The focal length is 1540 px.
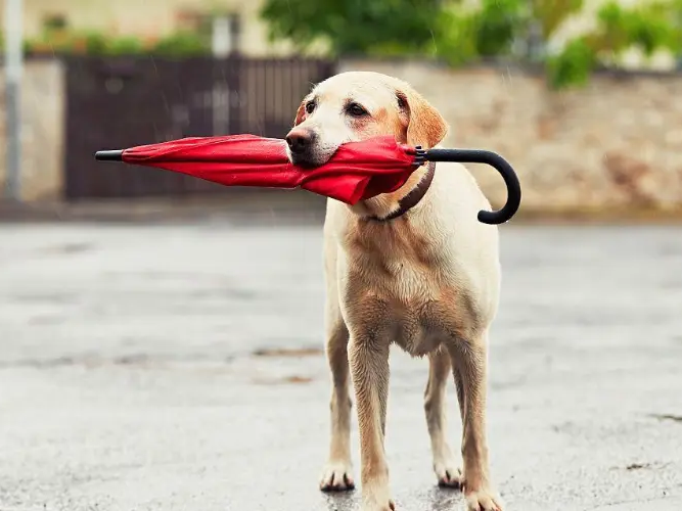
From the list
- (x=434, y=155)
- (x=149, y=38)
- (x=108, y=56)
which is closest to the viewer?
(x=434, y=155)

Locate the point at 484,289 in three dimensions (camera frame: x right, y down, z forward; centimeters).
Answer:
(45, 11, 483)

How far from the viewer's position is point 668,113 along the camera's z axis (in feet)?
87.2

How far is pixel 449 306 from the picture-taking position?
4.72 m

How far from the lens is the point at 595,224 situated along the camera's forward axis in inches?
887

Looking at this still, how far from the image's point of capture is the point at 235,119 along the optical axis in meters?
26.1

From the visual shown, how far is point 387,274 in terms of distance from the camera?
15.4 ft

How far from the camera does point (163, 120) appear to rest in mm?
25857

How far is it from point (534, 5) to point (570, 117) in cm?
217

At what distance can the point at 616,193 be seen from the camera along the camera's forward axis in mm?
26150

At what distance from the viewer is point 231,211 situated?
2397 centimetres

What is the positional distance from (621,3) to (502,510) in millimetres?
25860

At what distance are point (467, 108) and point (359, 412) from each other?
21.0m

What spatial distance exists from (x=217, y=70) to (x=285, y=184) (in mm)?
21757

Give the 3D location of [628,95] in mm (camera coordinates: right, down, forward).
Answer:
(4923, -2742, 26403)

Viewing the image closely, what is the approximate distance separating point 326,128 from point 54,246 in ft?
43.6

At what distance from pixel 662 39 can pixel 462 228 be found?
881 inches

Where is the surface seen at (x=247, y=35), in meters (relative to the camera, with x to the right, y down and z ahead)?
(-2.28, -5.41, 37.73)

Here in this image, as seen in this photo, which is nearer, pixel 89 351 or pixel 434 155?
pixel 434 155

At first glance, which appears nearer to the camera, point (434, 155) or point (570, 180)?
point (434, 155)

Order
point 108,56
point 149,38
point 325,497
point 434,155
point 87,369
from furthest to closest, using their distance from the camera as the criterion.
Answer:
point 149,38 → point 108,56 → point 87,369 → point 325,497 → point 434,155

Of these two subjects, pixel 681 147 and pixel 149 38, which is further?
pixel 149 38

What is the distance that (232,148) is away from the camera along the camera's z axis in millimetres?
4739
